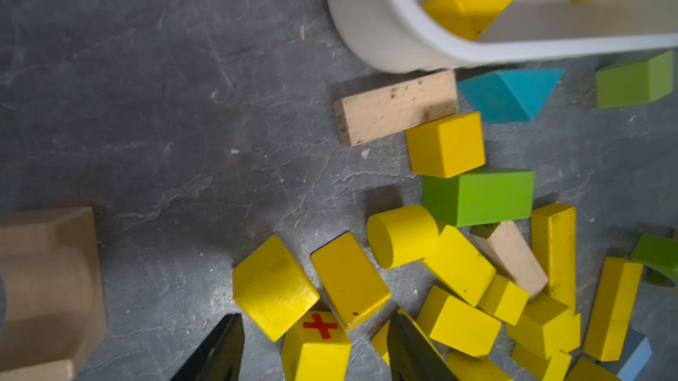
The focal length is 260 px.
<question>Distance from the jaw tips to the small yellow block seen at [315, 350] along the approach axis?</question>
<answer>Approx. 0.7 in.</answer>
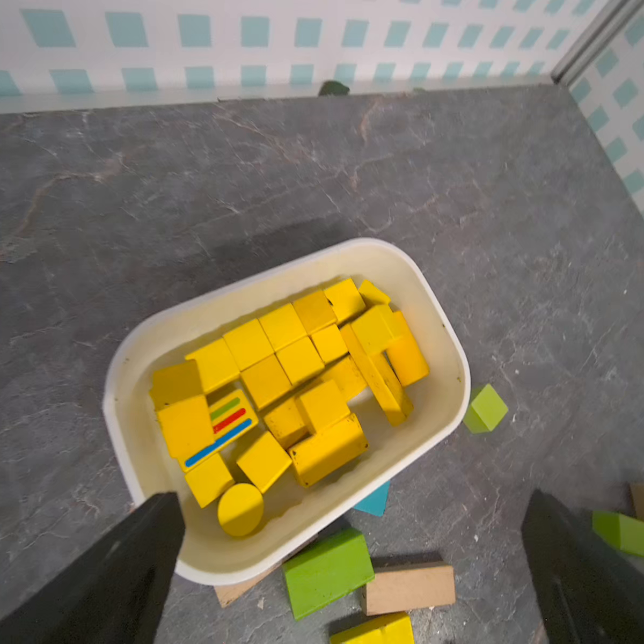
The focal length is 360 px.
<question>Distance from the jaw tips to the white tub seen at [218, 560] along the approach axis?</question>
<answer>Approx. 2.7 in.</answer>
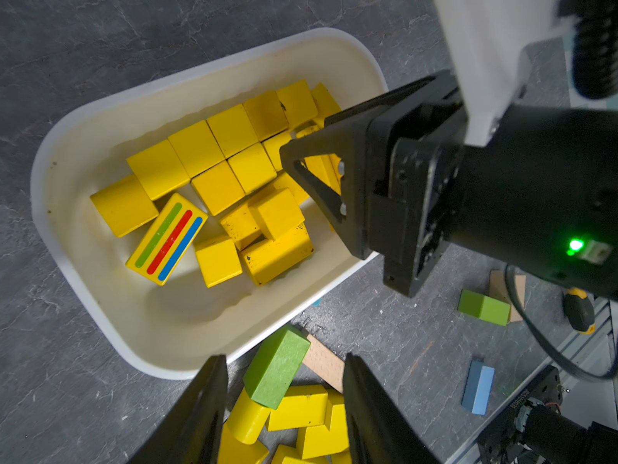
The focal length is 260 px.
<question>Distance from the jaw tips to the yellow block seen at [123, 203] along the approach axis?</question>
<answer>Approx. 3.8 in.</answer>
